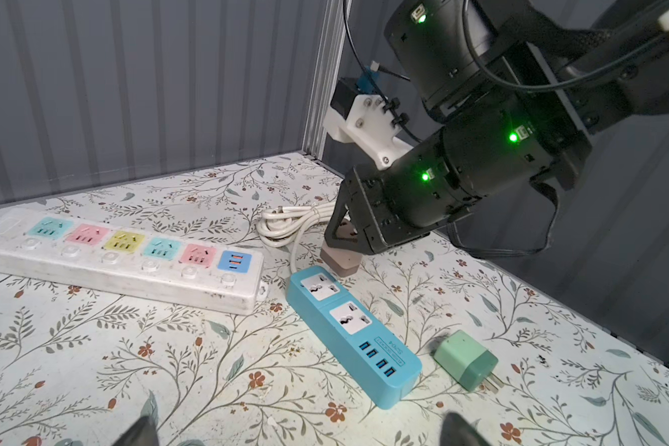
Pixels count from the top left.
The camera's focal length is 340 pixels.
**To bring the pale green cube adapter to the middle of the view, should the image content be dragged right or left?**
left

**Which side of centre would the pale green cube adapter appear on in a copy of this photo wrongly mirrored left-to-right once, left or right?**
left

